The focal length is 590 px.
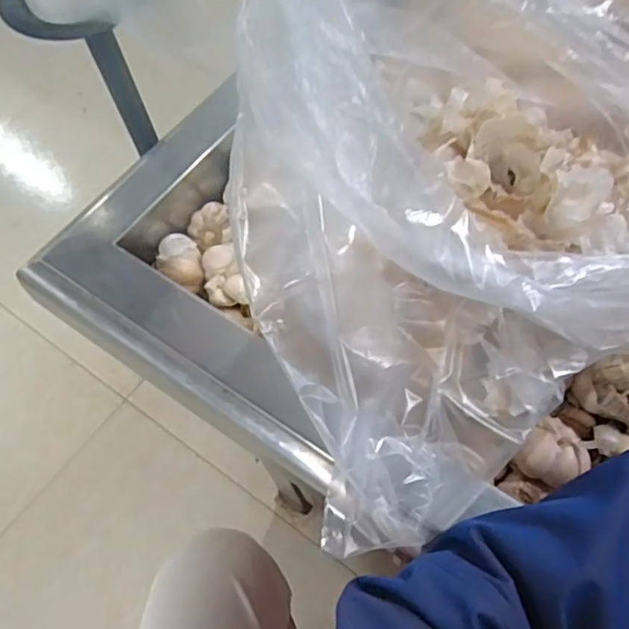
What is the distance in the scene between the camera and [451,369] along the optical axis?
1.007ft

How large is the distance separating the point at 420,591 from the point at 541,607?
0.044 metres

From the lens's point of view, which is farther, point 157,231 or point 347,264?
point 157,231

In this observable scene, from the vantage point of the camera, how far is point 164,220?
17.33 inches

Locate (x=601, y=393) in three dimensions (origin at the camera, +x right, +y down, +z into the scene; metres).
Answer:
(0.166, 0.046, 0.332)

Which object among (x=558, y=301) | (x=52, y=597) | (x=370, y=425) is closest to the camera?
(x=558, y=301)

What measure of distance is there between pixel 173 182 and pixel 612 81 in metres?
0.287

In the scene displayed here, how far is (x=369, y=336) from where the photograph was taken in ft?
1.006

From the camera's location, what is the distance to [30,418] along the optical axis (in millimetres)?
1148

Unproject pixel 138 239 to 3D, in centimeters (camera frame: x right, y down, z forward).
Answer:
(-12.1, -5.1, 42.1)

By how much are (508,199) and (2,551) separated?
41.60 inches

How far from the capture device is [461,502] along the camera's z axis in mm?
296

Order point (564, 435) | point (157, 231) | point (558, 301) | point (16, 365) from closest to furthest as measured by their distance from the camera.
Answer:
1. point (558, 301)
2. point (564, 435)
3. point (157, 231)
4. point (16, 365)

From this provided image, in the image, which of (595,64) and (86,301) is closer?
(595,64)

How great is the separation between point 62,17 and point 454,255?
0.877ft

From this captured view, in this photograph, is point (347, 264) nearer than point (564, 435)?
Yes

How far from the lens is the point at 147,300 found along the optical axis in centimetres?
37.9

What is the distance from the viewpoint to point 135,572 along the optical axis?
0.992m

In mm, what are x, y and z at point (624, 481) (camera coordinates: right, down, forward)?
(131, 71, 240)

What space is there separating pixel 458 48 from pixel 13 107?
190.5cm

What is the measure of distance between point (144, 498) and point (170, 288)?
795 mm

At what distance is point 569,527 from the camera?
225 mm

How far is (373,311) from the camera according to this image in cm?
30.7
